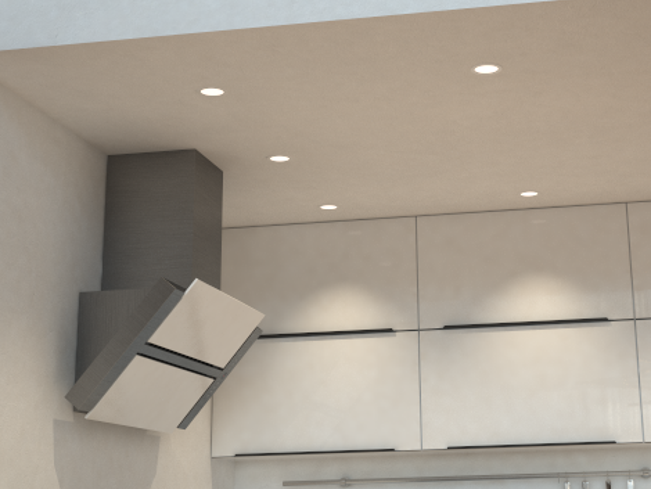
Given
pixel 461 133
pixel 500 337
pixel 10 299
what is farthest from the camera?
pixel 500 337

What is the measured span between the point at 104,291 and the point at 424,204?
148 cm

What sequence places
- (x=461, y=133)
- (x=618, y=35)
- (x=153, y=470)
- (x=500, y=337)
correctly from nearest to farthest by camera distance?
1. (x=618, y=35)
2. (x=461, y=133)
3. (x=153, y=470)
4. (x=500, y=337)

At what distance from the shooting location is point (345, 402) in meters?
4.98

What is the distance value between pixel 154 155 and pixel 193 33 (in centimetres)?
107

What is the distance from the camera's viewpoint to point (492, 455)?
16.8ft

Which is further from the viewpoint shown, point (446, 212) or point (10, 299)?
point (446, 212)

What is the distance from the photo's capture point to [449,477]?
16.7ft

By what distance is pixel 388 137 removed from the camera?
13.2ft

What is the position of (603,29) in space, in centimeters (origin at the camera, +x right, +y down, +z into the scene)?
(72, -55, 311)

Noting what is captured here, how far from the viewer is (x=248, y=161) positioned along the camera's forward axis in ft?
14.1

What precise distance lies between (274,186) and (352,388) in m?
0.93

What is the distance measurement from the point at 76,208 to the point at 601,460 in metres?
2.39

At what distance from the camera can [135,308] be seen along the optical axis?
3894mm

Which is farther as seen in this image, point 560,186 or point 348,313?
point 348,313

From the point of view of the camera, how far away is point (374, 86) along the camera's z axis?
139 inches

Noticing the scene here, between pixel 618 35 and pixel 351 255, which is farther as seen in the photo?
pixel 351 255

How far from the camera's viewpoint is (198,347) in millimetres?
4160

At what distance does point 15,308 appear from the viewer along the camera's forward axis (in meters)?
3.55

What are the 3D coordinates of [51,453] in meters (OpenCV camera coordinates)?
(-0.80, 0.61, 3.73)

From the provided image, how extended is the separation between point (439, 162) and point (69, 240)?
4.23ft

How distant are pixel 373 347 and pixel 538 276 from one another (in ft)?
2.37

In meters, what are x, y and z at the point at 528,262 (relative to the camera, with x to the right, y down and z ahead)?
(0.82, 0.07, 4.91)
